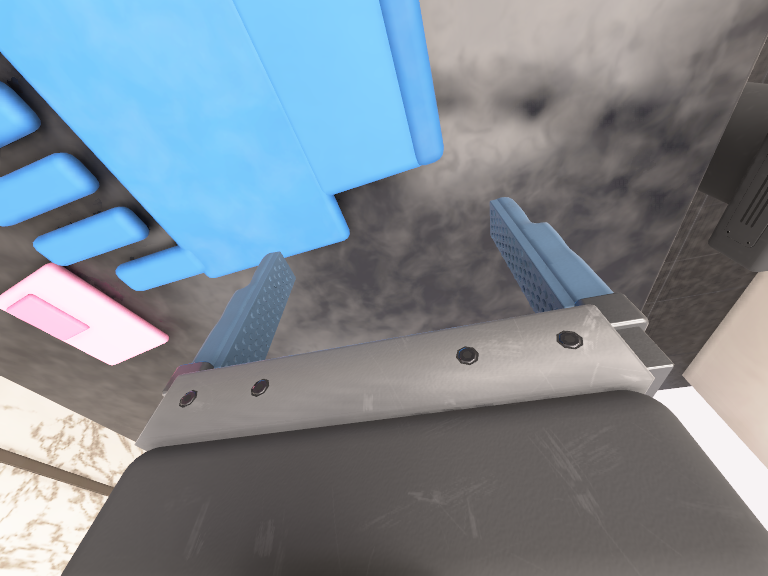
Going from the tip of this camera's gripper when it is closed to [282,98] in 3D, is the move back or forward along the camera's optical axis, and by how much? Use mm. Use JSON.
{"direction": "forward", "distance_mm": 110}

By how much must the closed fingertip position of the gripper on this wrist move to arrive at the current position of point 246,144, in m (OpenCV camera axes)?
(-0.139, -0.121, 0.135)

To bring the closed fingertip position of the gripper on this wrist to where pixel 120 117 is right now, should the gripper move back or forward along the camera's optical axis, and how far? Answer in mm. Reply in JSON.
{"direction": "forward", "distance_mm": 119}

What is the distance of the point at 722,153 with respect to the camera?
46.3cm

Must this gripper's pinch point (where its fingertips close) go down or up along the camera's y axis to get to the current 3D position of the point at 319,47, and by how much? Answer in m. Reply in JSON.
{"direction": "up", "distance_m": 0.179}

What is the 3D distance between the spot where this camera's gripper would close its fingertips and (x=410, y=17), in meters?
0.20

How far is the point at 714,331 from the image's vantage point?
1.81 meters

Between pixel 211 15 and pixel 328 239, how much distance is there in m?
0.22

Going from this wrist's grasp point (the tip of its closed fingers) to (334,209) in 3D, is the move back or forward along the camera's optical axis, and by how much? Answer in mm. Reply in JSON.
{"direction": "forward", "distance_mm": 184}

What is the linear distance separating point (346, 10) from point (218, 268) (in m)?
0.32

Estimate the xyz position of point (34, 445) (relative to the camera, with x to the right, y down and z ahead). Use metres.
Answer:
(-1.112, 0.501, 0.903)

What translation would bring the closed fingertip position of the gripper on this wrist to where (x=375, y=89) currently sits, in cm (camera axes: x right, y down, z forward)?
(-0.7, -15.7, 10.6)

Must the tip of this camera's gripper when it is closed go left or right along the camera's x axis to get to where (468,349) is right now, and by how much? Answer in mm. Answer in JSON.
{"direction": "right", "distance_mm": 19}

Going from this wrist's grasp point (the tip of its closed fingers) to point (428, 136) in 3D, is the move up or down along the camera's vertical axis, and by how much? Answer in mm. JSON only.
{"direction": "up", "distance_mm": 126}

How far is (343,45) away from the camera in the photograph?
239 millimetres

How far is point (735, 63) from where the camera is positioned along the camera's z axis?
10.46 inches

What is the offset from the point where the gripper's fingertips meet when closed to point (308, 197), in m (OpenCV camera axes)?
(-0.086, -0.079, 0.172)

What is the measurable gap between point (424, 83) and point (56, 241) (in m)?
0.47

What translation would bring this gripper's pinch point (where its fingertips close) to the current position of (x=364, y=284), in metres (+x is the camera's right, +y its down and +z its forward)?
(-0.030, 0.019, 0.284)

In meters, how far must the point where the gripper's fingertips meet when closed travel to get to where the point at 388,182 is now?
0.21
